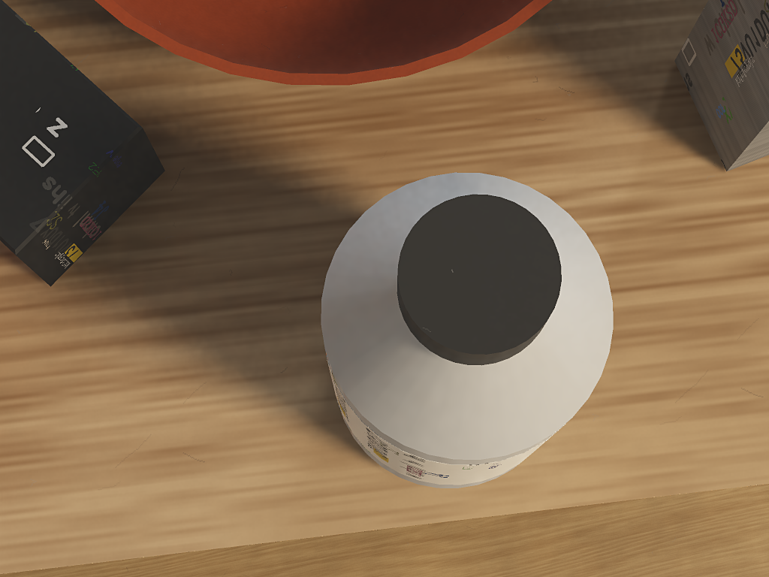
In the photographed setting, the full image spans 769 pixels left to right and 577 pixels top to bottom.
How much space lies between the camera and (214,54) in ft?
1.170

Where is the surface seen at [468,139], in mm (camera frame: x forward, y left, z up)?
(398, -24, 42)

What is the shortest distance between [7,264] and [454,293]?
0.175 metres

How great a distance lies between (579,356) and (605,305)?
0.58 inches

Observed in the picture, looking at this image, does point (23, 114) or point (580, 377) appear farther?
point (23, 114)

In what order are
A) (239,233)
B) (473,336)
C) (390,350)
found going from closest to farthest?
(473,336) < (390,350) < (239,233)

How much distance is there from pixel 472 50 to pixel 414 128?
0.049 meters

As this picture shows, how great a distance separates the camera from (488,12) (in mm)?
375

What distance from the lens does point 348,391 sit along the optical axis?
0.293m

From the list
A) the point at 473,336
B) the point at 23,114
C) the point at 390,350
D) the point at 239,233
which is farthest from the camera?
the point at 239,233

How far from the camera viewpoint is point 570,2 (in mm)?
406

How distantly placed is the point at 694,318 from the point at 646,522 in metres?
0.745

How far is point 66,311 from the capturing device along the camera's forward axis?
38.8 centimetres

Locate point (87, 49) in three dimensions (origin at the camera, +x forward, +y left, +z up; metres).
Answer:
(0.403, 0.084, 0.068)

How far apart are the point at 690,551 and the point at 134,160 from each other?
2.699ft

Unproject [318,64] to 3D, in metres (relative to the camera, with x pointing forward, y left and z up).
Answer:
(0.371, 0.017, 0.058)

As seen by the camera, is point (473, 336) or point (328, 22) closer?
point (473, 336)

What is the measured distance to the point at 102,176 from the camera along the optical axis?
36.0 centimetres

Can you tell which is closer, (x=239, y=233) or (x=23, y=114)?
(x=23, y=114)

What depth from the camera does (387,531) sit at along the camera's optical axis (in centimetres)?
110.0

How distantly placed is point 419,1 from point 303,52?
39 mm

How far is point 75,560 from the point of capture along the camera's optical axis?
0.374 meters

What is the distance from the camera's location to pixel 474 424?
0.284 meters
